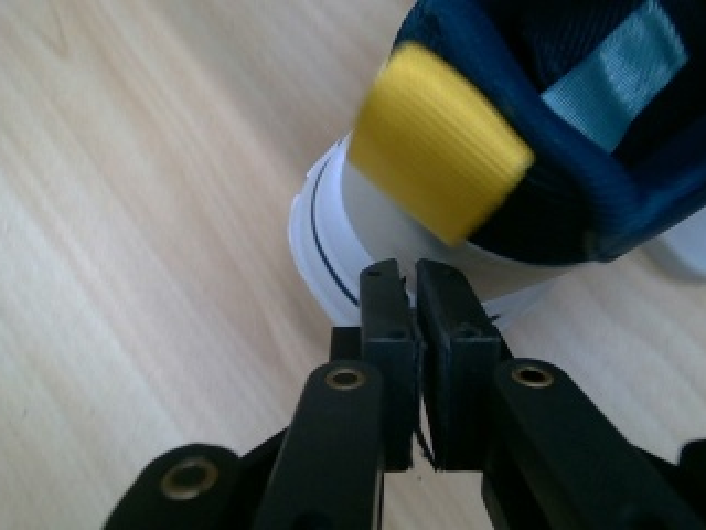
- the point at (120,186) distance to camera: 17.4cm
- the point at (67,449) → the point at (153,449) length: 2.7cm
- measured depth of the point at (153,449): 15.6cm
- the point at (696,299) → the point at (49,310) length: 23.2cm
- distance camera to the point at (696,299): 17.6cm
